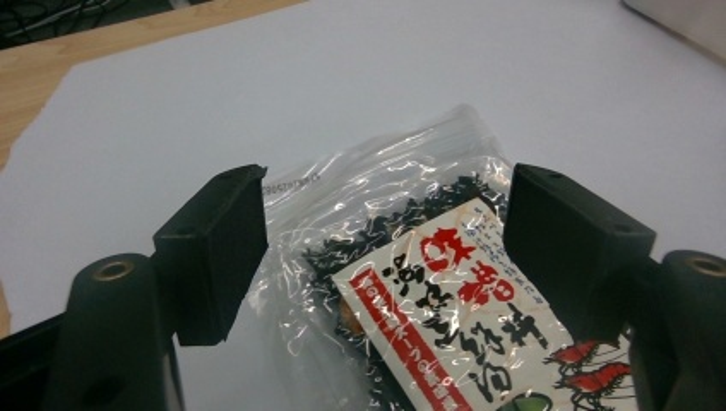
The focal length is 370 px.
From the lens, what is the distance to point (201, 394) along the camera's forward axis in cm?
16.0

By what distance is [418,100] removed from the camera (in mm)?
283

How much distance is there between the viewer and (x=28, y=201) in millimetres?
206

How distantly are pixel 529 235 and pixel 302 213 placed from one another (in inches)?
5.16

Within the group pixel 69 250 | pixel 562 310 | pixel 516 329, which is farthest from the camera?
pixel 69 250

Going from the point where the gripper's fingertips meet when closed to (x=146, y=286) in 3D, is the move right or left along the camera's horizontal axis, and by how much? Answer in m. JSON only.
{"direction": "left", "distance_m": 0.044}

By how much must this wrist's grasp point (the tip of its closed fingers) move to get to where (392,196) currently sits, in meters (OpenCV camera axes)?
(0.013, -0.001, 0.108)

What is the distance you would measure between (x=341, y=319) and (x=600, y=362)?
0.377 ft

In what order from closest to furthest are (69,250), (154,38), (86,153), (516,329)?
(516,329), (69,250), (86,153), (154,38)

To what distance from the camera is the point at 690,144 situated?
0.280 meters

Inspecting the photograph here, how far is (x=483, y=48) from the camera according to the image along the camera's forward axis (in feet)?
1.082

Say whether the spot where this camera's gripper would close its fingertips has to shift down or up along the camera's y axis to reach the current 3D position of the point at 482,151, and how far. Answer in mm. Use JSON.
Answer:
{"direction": "up", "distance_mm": 32}

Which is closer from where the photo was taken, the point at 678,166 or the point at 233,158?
the point at 233,158

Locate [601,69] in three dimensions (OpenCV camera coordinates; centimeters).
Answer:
(21.1, -12.1, 32.6)

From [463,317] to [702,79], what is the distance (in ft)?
1.129

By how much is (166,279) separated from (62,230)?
0.568ft

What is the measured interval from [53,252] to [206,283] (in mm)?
172

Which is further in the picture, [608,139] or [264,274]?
[608,139]

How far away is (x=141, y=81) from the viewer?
26.9 centimetres

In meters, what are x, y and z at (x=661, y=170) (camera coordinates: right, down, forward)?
(0.213, -0.025, 0.263)

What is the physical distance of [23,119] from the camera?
24.5 cm

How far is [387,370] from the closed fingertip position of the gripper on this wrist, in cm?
8.8

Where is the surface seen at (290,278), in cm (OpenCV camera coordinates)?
(-3.5, 3.5, 17.9)

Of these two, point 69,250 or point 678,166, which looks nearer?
point 69,250

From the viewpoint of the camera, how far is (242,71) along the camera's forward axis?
0.934 feet

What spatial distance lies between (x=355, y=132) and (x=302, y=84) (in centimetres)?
6.3

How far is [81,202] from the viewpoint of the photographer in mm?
208
